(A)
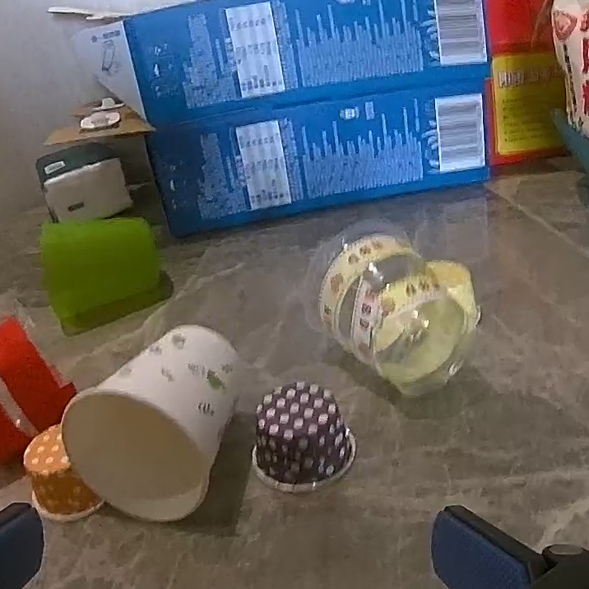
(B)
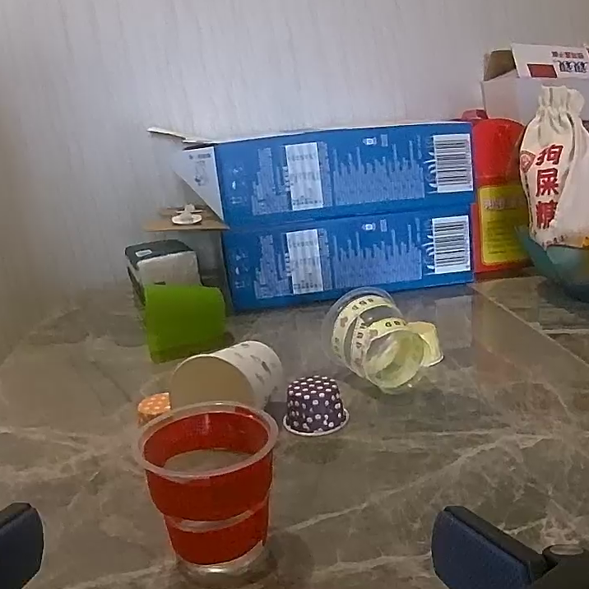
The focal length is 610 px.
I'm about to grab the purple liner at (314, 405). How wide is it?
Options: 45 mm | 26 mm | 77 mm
45 mm
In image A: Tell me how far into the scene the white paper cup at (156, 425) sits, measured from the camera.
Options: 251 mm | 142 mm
251 mm
